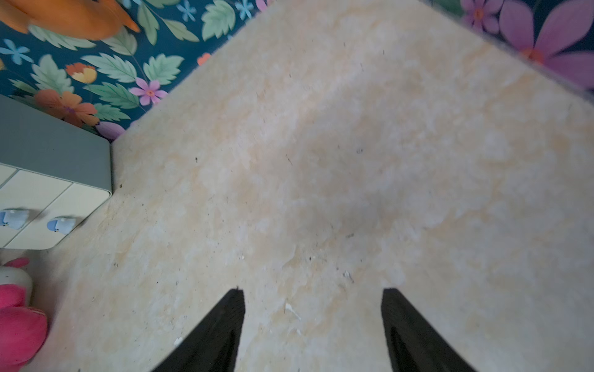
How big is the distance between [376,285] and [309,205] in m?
0.096

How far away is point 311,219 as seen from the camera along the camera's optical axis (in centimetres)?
22.3

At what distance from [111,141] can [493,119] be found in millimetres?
648

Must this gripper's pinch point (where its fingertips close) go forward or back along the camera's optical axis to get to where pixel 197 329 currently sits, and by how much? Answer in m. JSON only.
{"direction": "back", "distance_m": 0.027}

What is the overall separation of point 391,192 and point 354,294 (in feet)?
0.310

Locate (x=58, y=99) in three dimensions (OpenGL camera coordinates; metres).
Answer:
(-0.435, 0.138, -0.371)

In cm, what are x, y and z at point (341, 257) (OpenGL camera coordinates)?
(3.7, -6.7, -20.0)

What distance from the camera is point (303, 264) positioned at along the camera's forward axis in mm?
212

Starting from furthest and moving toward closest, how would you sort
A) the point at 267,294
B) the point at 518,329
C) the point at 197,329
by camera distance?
the point at 267,294 → the point at 518,329 → the point at 197,329

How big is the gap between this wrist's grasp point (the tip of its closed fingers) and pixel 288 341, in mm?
134

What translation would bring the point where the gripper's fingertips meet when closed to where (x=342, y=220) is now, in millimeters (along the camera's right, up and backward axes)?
(39, 15, -115)

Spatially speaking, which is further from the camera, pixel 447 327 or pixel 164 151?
pixel 164 151

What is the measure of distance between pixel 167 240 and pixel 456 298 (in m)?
0.338

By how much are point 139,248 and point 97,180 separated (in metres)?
0.154

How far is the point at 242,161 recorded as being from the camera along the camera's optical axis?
286mm

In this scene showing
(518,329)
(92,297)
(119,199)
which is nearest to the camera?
(518,329)

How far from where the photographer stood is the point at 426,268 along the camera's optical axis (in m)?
0.173

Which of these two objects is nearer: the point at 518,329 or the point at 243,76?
the point at 518,329

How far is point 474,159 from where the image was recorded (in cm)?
18.4

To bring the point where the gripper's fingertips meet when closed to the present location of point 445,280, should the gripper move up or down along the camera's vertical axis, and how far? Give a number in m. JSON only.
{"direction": "down", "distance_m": 0.022}

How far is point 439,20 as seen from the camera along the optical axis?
240 millimetres

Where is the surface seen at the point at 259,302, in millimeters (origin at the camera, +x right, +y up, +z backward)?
(-45, -116, -217)

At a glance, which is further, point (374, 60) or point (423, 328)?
point (374, 60)

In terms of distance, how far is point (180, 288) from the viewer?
26.1cm

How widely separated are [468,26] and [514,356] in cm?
28.4

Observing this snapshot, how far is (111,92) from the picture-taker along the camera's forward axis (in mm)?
393

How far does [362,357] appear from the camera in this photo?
0.171 m
